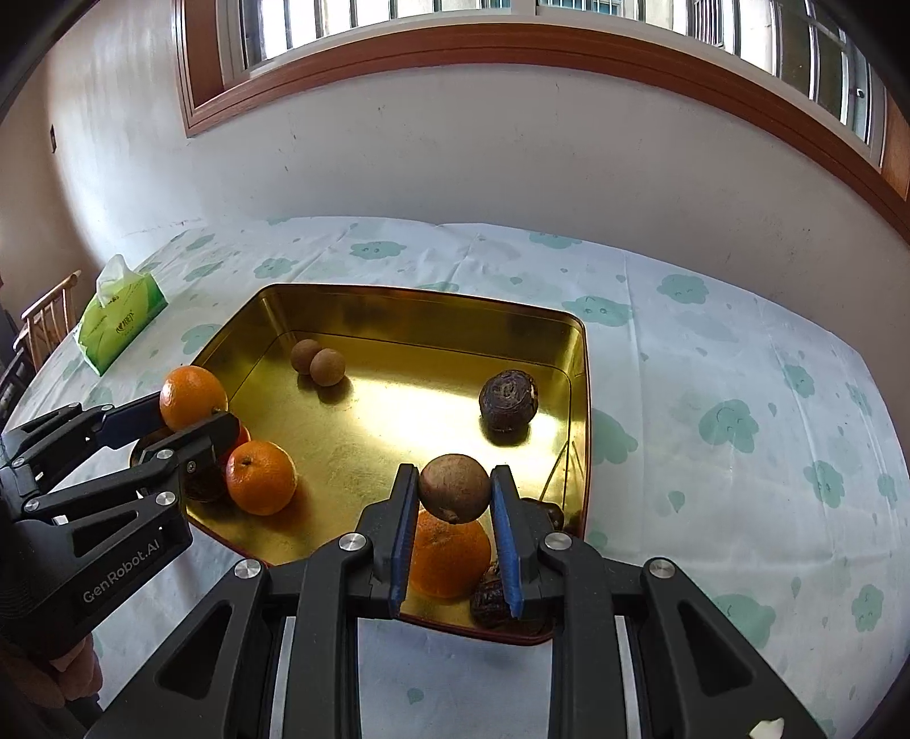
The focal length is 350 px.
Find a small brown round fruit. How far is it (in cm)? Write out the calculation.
Pixel: (454, 488)
Endpoints: (454, 453), (454, 523)
Size in the image = 523 − 453 = 70 px
Real size ≈ 2.3 cm
Depth = focal length × real size ÷ size in the image = 350 × 2.3 ÷ 70 = 11.5 cm
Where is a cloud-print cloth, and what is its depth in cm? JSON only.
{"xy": [739, 409], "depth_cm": 20.7}
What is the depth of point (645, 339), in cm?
26.0
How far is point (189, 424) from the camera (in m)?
0.13
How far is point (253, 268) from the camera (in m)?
0.37
